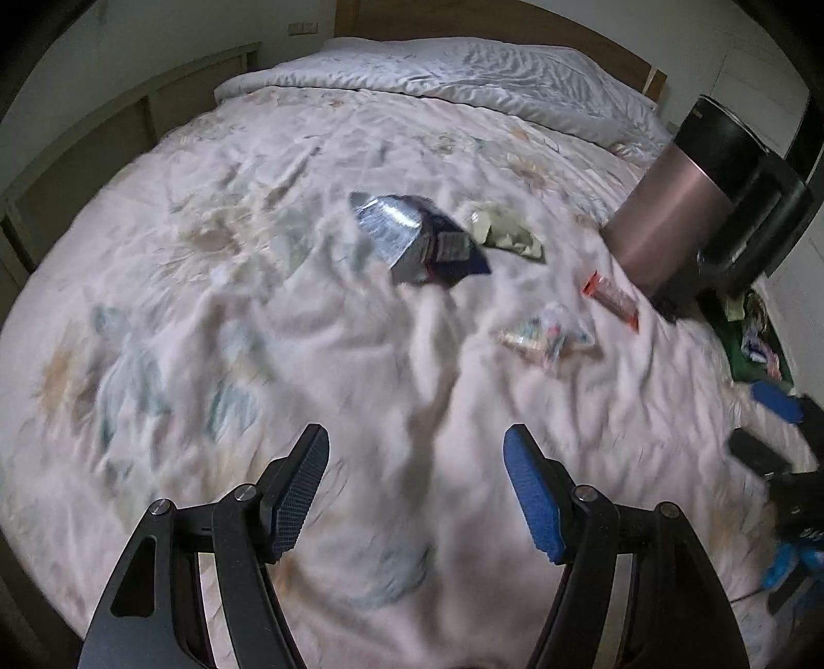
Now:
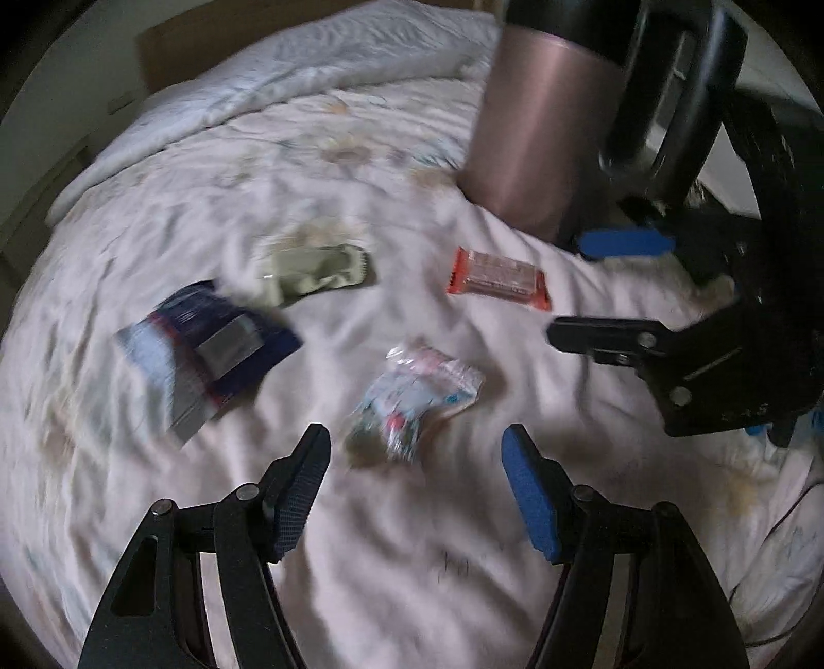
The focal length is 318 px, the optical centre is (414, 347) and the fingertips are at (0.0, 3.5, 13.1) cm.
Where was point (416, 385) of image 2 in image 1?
[566, 319]
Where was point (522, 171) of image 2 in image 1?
[646, 246]
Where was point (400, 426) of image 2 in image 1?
[556, 333]
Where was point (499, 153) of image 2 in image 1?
[634, 227]
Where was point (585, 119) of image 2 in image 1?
[697, 227]
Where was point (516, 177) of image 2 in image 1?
[640, 248]
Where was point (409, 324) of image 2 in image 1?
[559, 296]
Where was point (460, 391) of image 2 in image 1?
[587, 335]
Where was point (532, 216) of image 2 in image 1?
[642, 276]
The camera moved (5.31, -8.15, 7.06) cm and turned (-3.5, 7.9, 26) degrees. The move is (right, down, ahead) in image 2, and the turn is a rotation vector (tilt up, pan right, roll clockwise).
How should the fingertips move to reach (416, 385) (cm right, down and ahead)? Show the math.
Same point in image 1: (566, 319)
Lens distortion: too large to triangulate
Depth by eye ≈ 13.4 cm
Right of the camera = (x - centre x) × depth / focal length = (416 - 414) × 13.4 / 318 = 0.1 cm
Down from the camera = (y - centre y) × depth / focal length = (385 - 347) × 13.4 / 318 = 1.6 cm
Offset = (right, down, depth) - fingertips = (0.1, 1.6, 13.4) - (0.0, 3.5, 13.1) = (0.1, -1.9, 0.3) cm
Is that point where the fingertips would close? maybe
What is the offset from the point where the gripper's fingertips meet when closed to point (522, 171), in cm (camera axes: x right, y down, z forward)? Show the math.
Same point in image 1: (646, 246)
Lens distortion: too large to triangulate
Depth by eye ≈ 19.1 cm
Right of the camera ≈ 7.7 cm
Down from the camera ≈ -12.5 cm
Offset = (right, down, depth) - fingertips = (7.7, -12.5, 19.1) - (0.0, 3.5, 13.1) = (7.7, -16.0, 6.0) cm
Is that point where the fingertips would close? no
